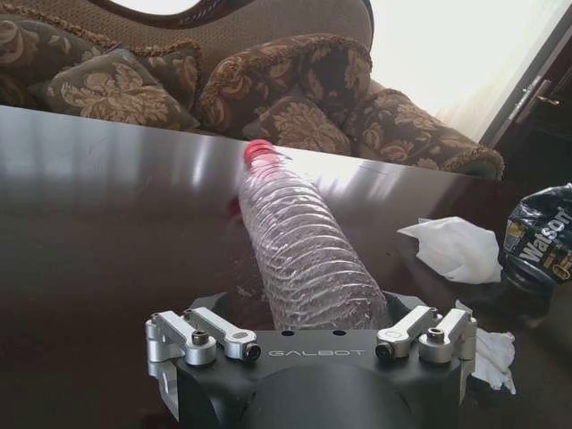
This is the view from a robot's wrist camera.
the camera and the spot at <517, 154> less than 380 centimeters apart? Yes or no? yes
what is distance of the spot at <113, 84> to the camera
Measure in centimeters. 108.5
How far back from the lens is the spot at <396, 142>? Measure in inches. 53.2
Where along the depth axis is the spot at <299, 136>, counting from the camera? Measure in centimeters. 131.5
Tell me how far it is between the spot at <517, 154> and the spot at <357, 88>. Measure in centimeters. 114.7
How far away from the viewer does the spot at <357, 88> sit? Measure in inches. 59.5
